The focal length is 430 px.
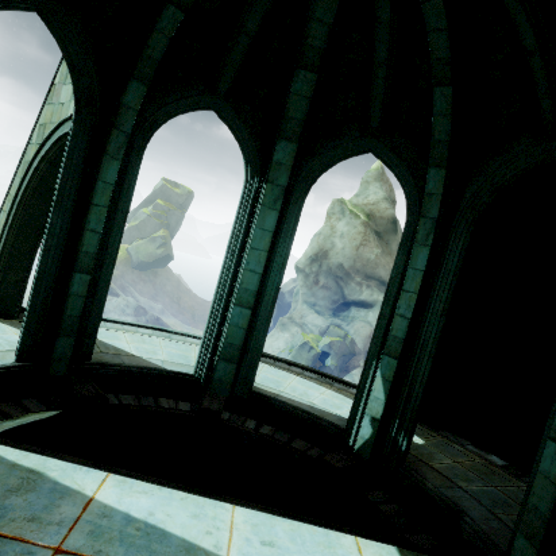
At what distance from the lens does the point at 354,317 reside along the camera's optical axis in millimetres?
52050

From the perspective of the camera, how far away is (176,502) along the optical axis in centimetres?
521

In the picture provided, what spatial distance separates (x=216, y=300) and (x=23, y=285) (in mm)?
4694

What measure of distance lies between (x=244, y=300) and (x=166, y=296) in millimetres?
66892

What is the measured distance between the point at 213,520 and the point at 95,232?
16.9ft

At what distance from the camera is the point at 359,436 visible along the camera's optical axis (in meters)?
8.16

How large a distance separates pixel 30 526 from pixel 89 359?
4.65 metres

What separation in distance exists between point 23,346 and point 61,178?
303 centimetres

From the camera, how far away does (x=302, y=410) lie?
9.29m

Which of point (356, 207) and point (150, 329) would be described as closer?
point (150, 329)

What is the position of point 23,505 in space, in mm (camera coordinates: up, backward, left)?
(-2361, -4454, 2648)

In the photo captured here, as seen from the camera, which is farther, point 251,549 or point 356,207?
point 356,207

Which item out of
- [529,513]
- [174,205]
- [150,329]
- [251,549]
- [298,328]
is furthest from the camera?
[174,205]

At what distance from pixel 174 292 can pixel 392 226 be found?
39.3 m

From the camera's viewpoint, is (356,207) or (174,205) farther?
(174,205)

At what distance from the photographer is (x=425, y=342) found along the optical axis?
25.5 ft

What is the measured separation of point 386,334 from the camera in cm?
826

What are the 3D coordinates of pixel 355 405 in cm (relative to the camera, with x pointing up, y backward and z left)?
(-251, -855, -152)

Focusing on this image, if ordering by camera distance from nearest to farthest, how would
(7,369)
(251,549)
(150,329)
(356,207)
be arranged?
(251,549)
(7,369)
(150,329)
(356,207)

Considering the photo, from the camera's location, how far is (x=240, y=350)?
9087mm

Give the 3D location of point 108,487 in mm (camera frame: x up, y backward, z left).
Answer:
(-2498, -5121, 2022)

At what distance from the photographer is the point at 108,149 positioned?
7444 mm

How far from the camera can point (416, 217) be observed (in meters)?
8.19
